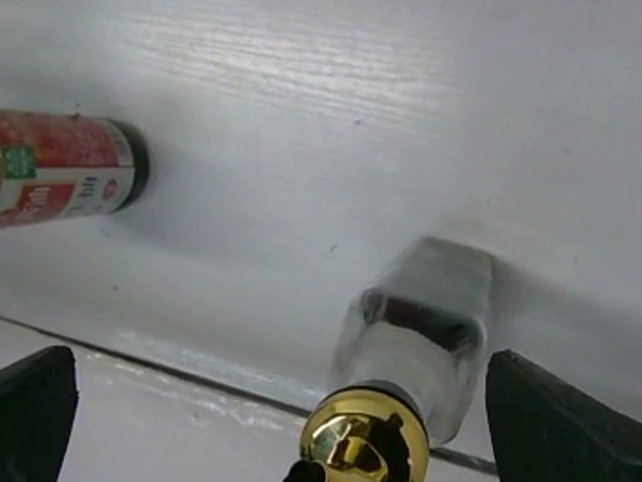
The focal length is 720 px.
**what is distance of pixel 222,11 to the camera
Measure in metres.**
0.460 metres

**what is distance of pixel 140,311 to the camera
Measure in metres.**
0.500 metres

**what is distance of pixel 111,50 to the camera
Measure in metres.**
0.483 metres

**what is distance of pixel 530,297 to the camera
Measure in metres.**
0.430 metres

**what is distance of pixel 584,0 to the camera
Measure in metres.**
0.405 metres

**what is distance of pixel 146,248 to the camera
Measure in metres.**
0.493 metres

